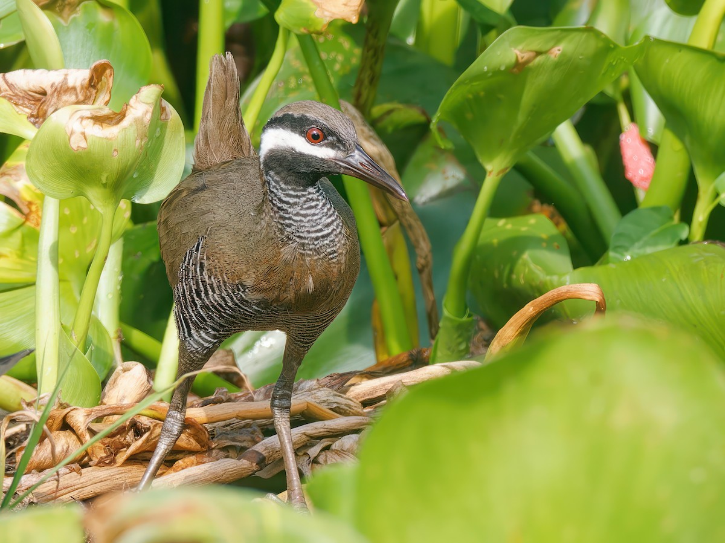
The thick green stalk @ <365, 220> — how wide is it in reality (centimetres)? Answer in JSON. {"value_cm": 1.1}
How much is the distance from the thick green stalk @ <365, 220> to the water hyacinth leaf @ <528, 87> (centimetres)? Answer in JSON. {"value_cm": 14.3}
